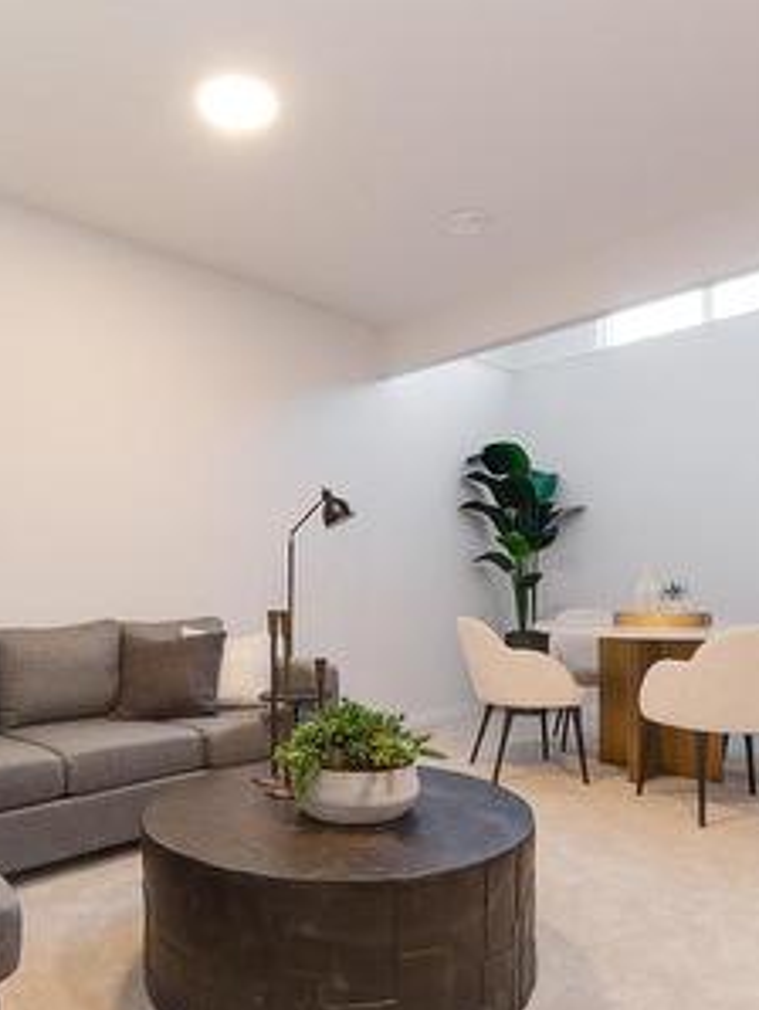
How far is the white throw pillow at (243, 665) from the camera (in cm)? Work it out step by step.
Opposite edges: (243, 634), (243, 706)
Real size: about 33.7 cm
Size in pixels = 706 - 634 = 72 px
Focal length: about 760 px
Depth = focal length * real size / size in pixels = 760 * 33.7 / 72 = 355.7 cm
